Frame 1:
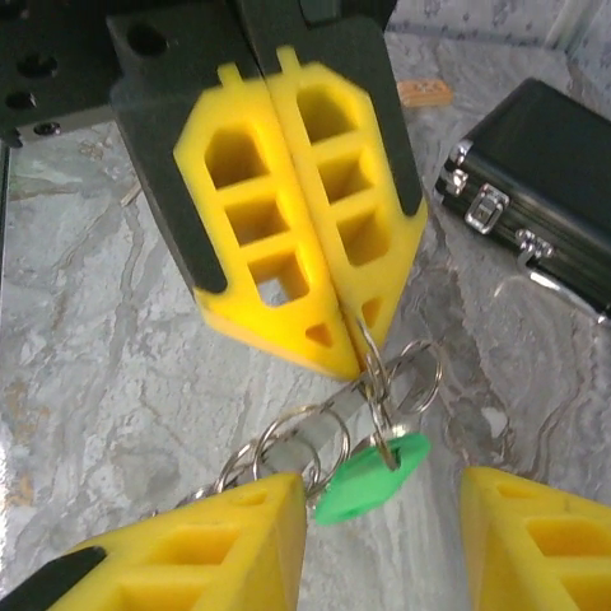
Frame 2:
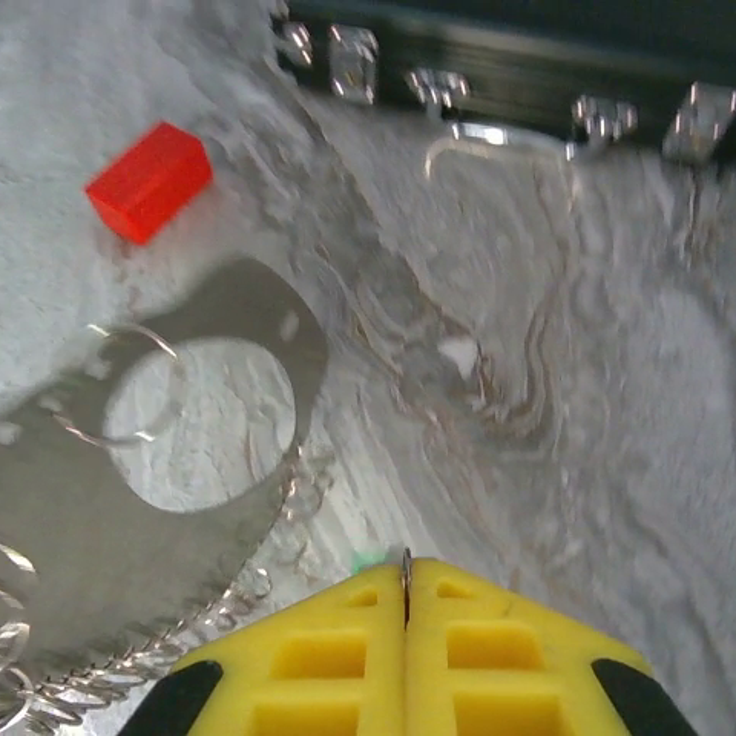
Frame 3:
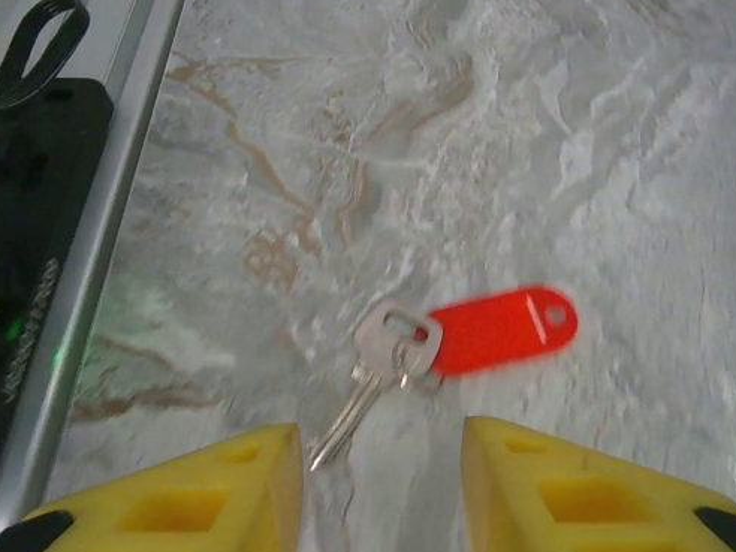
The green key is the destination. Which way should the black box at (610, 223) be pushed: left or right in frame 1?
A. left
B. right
A. left
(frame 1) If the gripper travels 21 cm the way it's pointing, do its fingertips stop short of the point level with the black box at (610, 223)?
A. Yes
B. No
A. Yes
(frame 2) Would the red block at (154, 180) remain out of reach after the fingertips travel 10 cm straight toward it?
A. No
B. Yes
B. Yes
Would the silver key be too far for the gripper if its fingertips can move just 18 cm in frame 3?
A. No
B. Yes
A. No
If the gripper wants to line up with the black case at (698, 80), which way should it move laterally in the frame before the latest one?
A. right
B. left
A. right
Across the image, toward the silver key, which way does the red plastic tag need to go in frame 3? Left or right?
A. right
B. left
B. left
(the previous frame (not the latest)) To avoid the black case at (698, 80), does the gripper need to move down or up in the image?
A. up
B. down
B. down
